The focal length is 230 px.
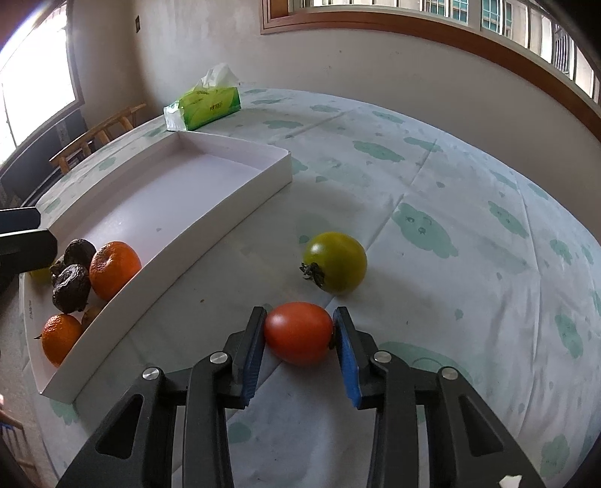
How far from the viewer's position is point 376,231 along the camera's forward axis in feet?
0.558

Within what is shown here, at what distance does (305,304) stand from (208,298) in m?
0.068

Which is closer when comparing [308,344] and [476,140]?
[308,344]

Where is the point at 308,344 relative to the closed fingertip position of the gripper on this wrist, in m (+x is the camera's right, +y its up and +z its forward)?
(0.003, -0.002, -0.035)

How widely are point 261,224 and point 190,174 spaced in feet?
0.415

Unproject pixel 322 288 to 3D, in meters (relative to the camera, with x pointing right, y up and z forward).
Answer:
(0.013, -0.019, 0.128)

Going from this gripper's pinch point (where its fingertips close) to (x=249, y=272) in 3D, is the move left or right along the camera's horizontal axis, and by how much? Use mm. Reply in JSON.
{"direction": "left", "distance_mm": 33}

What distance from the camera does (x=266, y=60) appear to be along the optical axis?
69.0cm

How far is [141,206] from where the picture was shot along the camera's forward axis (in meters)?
0.198

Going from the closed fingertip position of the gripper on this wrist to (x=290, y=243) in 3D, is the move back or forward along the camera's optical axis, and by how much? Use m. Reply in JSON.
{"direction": "forward", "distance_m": 0.035}

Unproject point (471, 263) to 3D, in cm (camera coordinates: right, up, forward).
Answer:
(13.9, -0.7, 14.9)

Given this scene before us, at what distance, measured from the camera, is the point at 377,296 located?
0.445 ft

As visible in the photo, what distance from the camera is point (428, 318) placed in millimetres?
124

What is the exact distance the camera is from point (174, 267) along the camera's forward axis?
138 millimetres

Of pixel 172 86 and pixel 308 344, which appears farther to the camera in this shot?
pixel 172 86

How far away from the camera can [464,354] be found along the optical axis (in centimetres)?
10.6

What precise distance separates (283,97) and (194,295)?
1.696ft

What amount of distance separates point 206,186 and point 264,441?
0.217 m

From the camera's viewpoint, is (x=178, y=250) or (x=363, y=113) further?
(x=363, y=113)

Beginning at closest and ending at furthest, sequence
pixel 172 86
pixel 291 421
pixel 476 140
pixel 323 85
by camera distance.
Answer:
pixel 291 421, pixel 476 140, pixel 323 85, pixel 172 86

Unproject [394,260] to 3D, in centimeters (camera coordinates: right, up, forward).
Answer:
(6.7, -0.4, 15.3)

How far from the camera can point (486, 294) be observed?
0.130 m

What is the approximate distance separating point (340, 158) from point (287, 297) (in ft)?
0.592

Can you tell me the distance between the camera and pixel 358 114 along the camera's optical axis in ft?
1.190

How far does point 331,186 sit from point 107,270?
195 millimetres

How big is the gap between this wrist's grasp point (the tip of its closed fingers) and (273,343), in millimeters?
33

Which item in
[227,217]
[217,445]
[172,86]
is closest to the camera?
[217,445]
